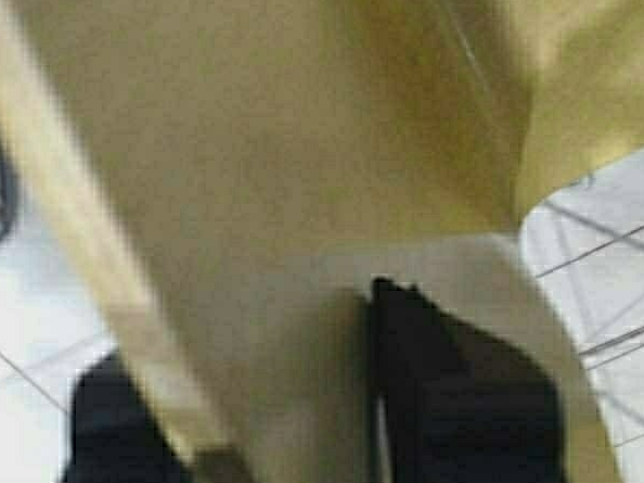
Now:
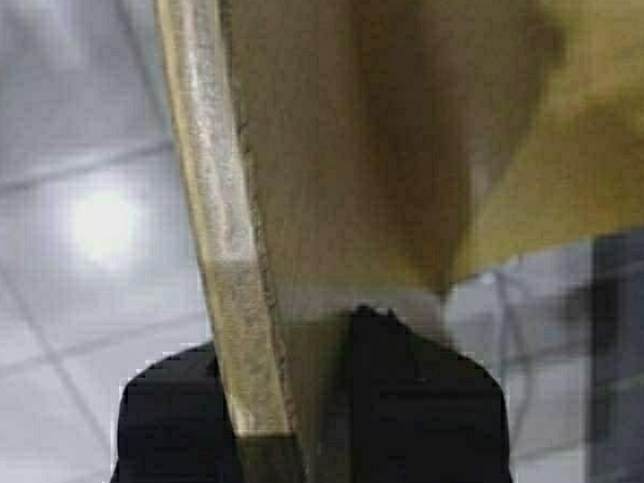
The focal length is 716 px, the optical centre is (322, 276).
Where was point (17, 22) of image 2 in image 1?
out of view
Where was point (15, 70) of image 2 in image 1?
out of view
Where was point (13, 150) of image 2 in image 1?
out of view
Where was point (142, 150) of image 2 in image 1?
out of view
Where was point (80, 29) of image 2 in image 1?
out of view
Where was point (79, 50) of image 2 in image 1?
out of view
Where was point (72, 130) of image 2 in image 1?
out of view
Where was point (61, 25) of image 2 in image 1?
out of view
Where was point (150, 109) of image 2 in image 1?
out of view
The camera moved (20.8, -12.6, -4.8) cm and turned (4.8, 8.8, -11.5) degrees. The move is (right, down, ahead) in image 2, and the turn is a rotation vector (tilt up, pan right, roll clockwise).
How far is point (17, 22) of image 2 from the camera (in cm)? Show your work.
Same point in image 1: out of view, so can't triangulate
Depth ~ 75.1 cm
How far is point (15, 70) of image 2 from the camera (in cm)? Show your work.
Same point in image 1: out of view, so can't triangulate
Depth ~ 77.7 cm
